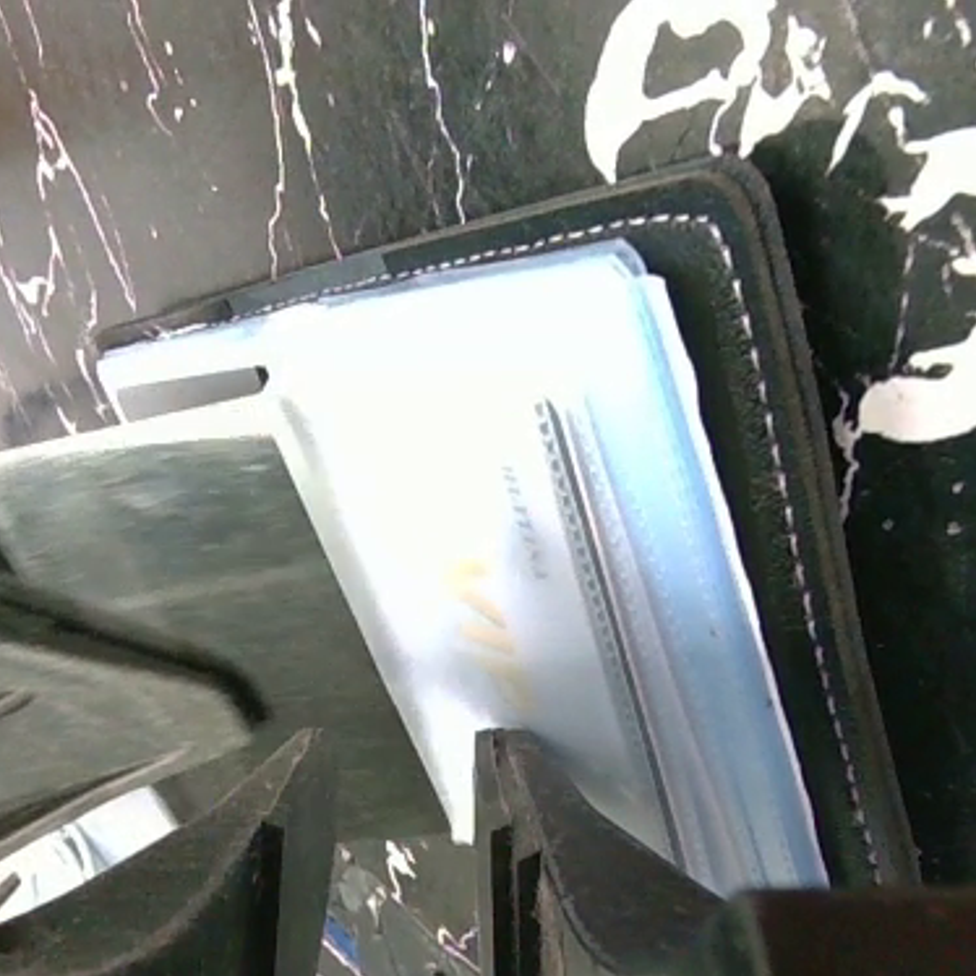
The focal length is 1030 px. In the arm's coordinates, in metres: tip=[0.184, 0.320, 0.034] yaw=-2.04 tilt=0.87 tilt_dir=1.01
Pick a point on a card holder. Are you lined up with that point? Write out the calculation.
Card holder: at (700, 223)
Where the gripper would land if lowered straight down: (460, 709)
Error right in the picture ~ 0.020 m
Error up in the picture ~ 0.081 m
Picture right, in the arm's axes = (cos(yaw), sin(yaw)) = (cos(-2.04), sin(-2.04)) = (-0.452, -0.892)
Picture up, in the arm's axes = (-sin(yaw), cos(yaw)) = (0.892, -0.452)
Move = error right * picture right + error up * picture up = 0.020 * (-0.452, -0.892) + 0.081 * (0.892, -0.452) = (0.063, -0.054) m
Goal = tip + move = (0.184, 0.320) + (0.063, -0.054) = (0.247, 0.266) m
Length of the move = sqrt(0.063**2 + (-0.054)**2) = 0.083 m
Lined up (within 0.02 m)? 0.083 >= 0.02, so no
